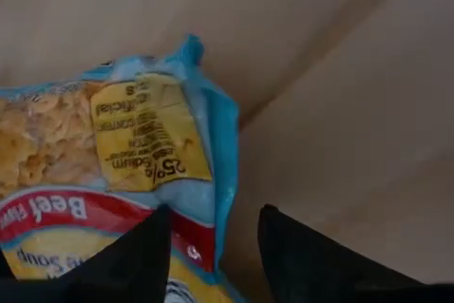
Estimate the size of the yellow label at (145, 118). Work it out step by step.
True span ≈ 3.6 cm
Endpoints: (137, 77), (158, 184)
Span in the image = sqrt((158 - 137)^2 + (184 - 77)^2) = 109 px
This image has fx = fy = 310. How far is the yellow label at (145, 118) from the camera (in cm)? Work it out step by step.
Depth = focal length * true span / span in the image = 310 * 3.6 / 109 = 10.2 cm
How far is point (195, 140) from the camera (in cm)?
9.7
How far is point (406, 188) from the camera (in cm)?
11.3
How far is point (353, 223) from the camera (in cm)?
12.4
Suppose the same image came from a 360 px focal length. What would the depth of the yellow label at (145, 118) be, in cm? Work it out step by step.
Depth = focal length * true span / span in the image = 360 * 3.6 / 109 = 11.9 cm
